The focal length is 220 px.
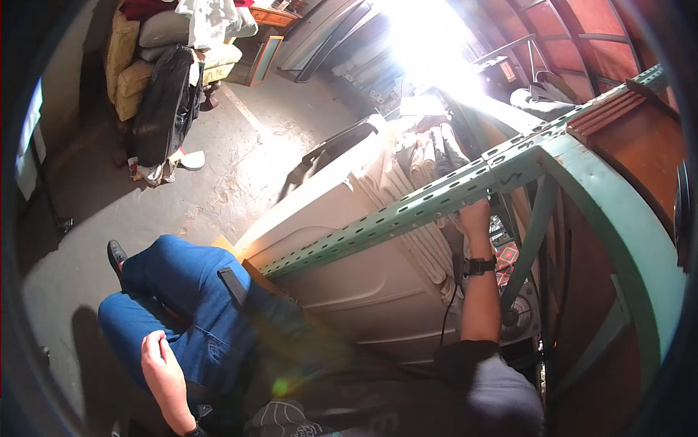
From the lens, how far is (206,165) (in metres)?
1.224

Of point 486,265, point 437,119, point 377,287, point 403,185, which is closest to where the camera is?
point 486,265

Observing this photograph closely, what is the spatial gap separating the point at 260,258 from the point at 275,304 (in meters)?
0.287

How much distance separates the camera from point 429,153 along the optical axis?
0.512 m

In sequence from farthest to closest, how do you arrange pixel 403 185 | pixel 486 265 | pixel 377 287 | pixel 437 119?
pixel 437 119, pixel 377 287, pixel 403 185, pixel 486 265

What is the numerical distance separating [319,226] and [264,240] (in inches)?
8.27

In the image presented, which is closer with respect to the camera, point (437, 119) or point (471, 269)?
point (471, 269)

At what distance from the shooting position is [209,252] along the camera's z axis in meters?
0.433

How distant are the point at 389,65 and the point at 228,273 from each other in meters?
4.314

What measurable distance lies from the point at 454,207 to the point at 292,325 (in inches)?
15.58

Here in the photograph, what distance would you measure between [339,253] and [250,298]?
0.216 meters

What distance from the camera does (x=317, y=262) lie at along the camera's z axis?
1.720 ft

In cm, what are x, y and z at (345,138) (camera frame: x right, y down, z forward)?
(-6.1, -60.4, 170.9)

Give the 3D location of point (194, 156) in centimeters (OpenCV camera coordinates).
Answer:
(-105.0, -38.6, 116.9)

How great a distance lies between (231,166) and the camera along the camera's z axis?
1.401 m

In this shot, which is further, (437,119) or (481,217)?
(437,119)

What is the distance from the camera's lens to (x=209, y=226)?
1.094 m

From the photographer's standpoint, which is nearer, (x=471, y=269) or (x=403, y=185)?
(x=471, y=269)

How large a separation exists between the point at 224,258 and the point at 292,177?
148.0 centimetres

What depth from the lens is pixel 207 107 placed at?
4.579ft

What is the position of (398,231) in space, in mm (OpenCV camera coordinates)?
(85, 32, 421)

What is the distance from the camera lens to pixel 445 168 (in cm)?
45.2

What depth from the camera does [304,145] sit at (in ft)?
7.178
